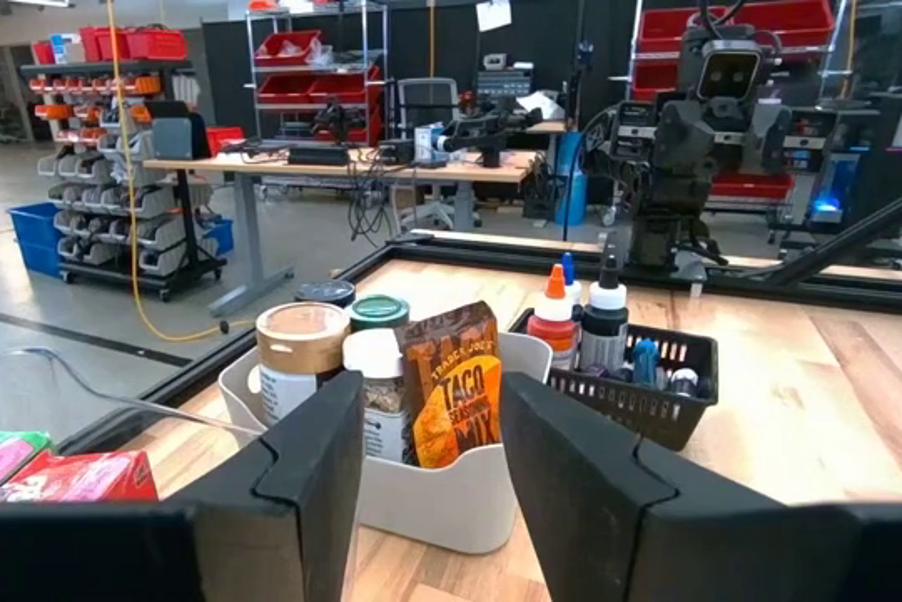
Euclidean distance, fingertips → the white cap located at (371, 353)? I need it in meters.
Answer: 0.195 m
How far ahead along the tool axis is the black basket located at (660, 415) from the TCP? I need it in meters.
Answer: 0.226 m
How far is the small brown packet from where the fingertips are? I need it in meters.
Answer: 0.202 m
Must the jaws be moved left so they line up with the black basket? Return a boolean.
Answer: false
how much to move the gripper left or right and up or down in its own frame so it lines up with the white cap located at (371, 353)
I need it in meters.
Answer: left: 0.018 m and down: 0.073 m
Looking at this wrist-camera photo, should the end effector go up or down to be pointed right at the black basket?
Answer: down
